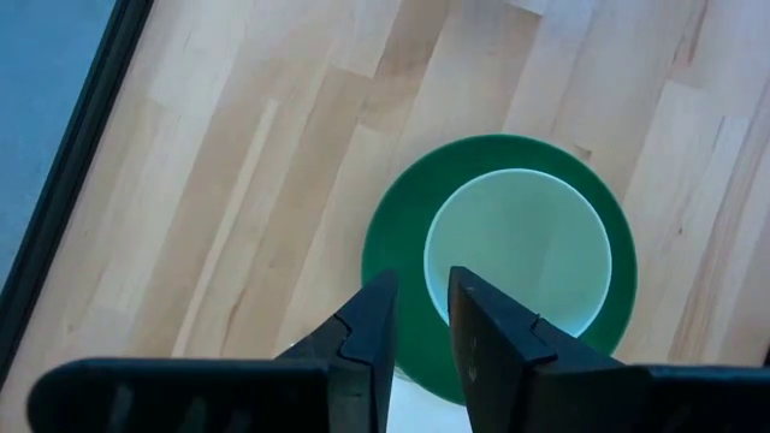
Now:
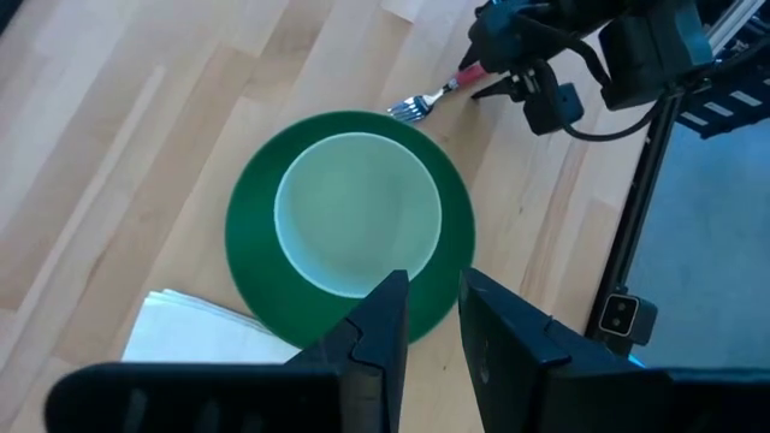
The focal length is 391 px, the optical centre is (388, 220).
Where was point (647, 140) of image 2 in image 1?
out of view
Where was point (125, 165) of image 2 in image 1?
[249, 210]
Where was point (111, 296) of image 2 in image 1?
[250, 344]
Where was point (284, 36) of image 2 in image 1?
[398, 51]
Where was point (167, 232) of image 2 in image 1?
[297, 277]
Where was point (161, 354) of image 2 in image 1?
hidden
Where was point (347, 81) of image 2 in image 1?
[471, 95]
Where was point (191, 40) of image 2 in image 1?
[300, 67]
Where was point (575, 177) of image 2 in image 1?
[749, 185]
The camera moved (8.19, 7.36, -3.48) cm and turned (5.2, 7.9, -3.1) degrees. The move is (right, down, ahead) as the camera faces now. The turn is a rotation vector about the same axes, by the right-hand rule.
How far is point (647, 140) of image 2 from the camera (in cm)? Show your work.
In image 1: out of view, so can't triangulate
Estimated depth ≈ 49.8 cm
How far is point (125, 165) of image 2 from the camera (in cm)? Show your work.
In image 1: (249, 210)
Lens distortion: small
Corrected for the turn = (249, 210) rotated by (-5.2, -7.9, 3.1) degrees = (184, 237)
Shift in y = 237 - 165 = 72 px
Pixels from centre = 237 - 220 = 17 px
Depth = (focal length · move down - pixels from centre · move ahead) / shift = (391 · 7.36 - 17 · (-3.48)) / 72 = (2877.76 - (-59.16)) / 72 = 2936.92 / 72 = 40.8 cm
